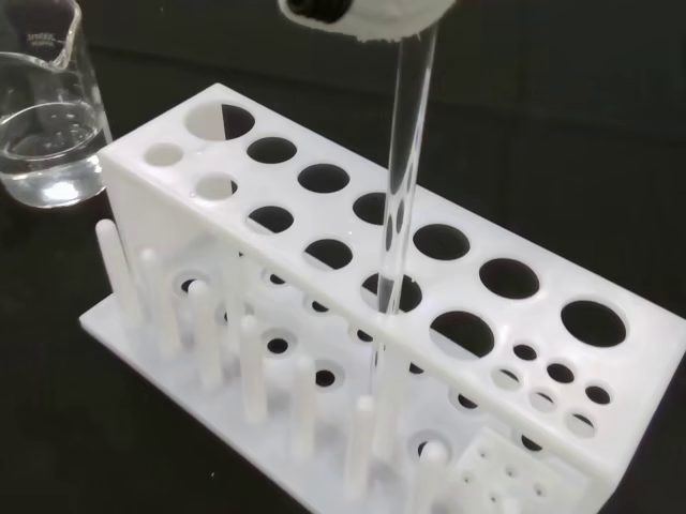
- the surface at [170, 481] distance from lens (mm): 269
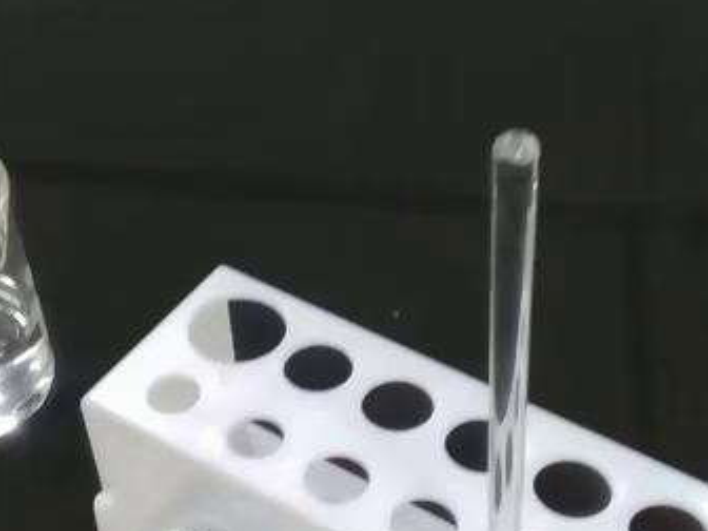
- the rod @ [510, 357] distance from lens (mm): 252
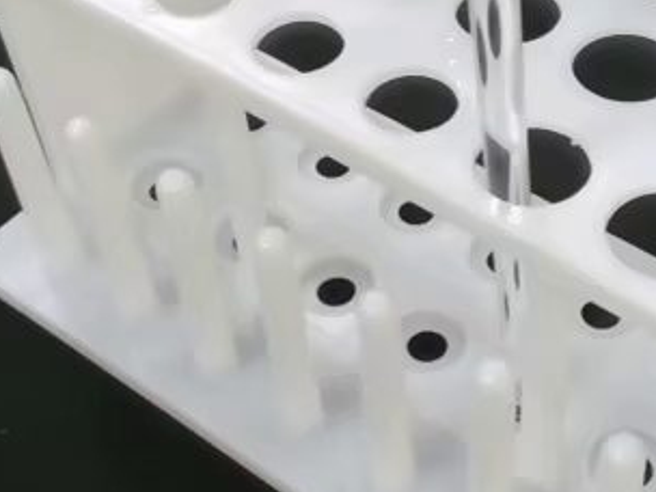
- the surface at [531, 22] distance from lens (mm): 275
